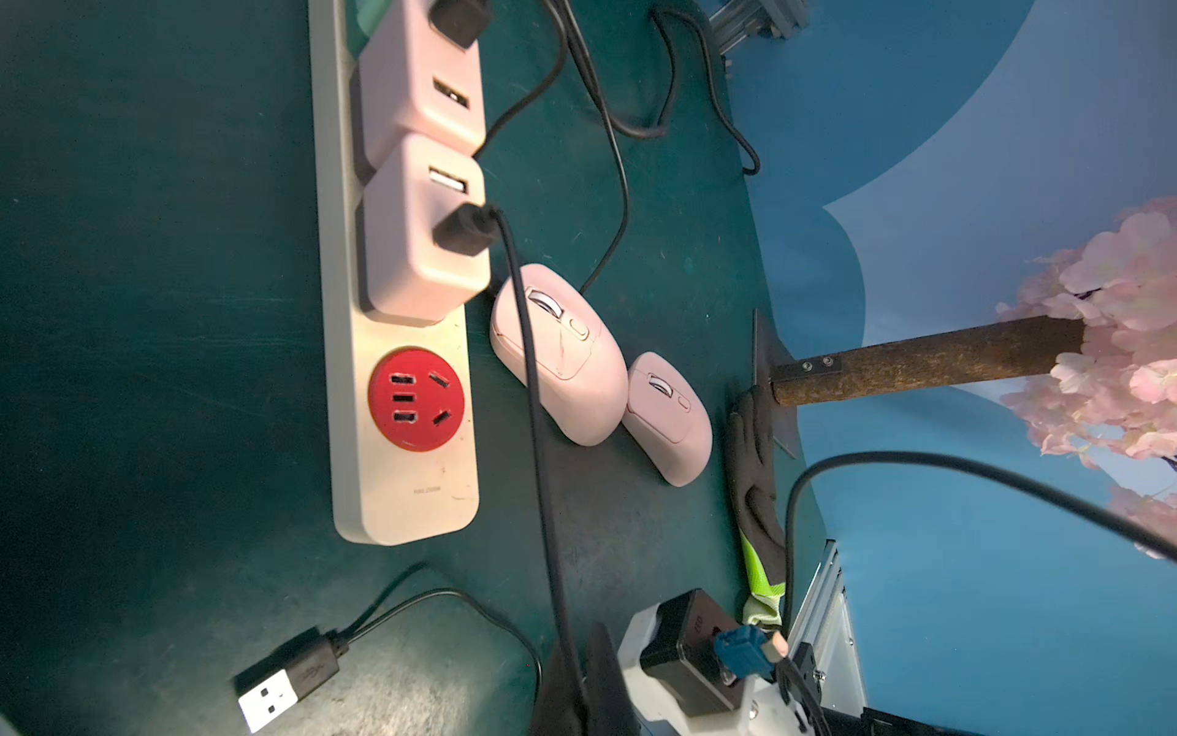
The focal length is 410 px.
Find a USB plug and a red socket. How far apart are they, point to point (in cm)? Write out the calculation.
USB plug: at (461, 229), depth ≈ 11.1 cm
Red socket: at (414, 399), depth ≈ 14.8 cm
Difference across the image ≈ 5.1 cm
Depth difference = 14.8 - 11.1 = 3.7 cm
Straight-line distance = √(difference across the image² + depth difference²) = √(5.1² + 3.7²) = 6.3 cm
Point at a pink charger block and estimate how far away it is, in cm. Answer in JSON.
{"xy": [419, 236], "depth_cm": 11.3}
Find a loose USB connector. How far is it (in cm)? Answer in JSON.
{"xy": [286, 679], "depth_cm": 13.4}
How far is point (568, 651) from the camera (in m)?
0.09
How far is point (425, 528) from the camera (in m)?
0.15
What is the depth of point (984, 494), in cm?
51.1
